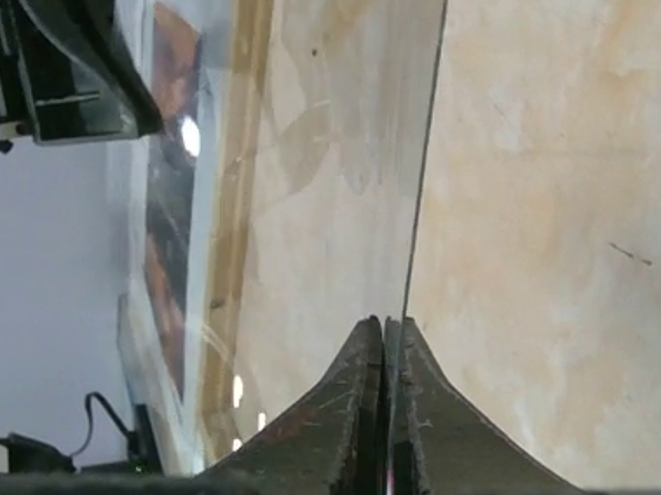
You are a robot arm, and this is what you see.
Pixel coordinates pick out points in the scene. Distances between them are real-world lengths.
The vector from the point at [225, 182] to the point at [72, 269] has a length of 57.6cm.
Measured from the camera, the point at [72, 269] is 96.2cm away.
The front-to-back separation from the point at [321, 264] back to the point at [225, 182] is 13.4cm.
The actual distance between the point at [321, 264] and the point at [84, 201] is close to 68.0cm.
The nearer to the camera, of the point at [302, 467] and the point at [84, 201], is the point at [302, 467].
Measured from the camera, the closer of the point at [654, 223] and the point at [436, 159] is the point at [654, 223].
